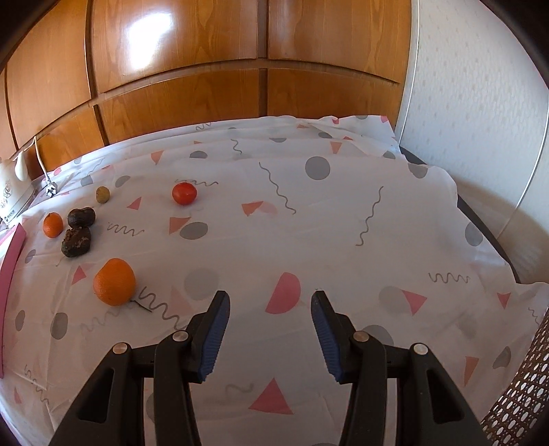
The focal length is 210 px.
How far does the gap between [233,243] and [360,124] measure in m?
0.36

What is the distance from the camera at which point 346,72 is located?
35.2 centimetres

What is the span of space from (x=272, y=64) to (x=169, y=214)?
37.5 cm

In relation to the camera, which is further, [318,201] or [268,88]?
[268,88]

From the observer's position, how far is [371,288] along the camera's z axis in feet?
0.53

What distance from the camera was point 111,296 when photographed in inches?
5.05

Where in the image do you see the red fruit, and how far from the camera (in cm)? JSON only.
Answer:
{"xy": [184, 193], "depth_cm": 23.1}

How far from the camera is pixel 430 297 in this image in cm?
15.1

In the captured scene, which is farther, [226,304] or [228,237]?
[228,237]

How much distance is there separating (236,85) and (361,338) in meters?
0.47

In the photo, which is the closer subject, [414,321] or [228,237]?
[414,321]

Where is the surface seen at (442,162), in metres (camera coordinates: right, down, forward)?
(0.418, -0.187, 0.357)

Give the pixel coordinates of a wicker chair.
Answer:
(517, 394)

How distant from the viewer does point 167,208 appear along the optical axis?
0.775 ft

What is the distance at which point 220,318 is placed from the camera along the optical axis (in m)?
0.10

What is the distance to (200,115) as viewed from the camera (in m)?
0.39

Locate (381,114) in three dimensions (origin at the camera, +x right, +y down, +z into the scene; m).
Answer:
(0.302, -0.338, 0.439)

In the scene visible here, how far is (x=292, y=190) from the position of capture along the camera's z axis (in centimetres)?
24.8

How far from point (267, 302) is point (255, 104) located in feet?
1.37
